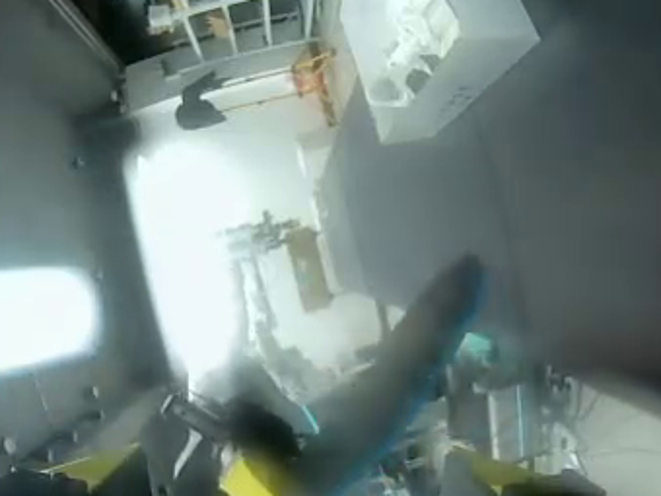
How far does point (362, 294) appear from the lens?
195.2cm

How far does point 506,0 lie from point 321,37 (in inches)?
187.68

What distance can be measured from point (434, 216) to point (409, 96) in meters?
0.340

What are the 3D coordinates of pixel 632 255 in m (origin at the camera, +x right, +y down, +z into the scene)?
(0.290, -0.005, 0.316)

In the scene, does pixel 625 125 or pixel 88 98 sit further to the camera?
pixel 88 98

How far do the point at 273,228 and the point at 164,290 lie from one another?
11.012ft

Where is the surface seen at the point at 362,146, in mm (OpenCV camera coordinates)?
(101, -316, 1254)

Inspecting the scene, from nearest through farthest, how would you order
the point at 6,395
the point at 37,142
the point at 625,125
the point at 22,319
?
the point at 625,125
the point at 6,395
the point at 22,319
the point at 37,142

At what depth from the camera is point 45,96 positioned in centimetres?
326.0

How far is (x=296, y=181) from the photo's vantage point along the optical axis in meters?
4.738

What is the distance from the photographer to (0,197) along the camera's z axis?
2.618 m

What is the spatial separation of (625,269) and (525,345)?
0.262 metres

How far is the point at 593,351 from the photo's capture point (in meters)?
0.397

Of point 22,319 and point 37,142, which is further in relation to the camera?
point 37,142

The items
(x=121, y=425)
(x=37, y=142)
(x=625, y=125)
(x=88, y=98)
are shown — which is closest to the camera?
(x=625, y=125)

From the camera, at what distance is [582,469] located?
1.409 m

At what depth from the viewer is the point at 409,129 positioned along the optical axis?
653 mm

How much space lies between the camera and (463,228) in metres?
0.705

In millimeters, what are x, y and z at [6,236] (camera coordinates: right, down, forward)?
(-2701, -208, 2684)

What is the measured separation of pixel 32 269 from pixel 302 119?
340.6cm

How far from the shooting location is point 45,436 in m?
2.716

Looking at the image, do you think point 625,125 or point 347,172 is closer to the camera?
point 625,125

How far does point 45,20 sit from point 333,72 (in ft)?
10.812
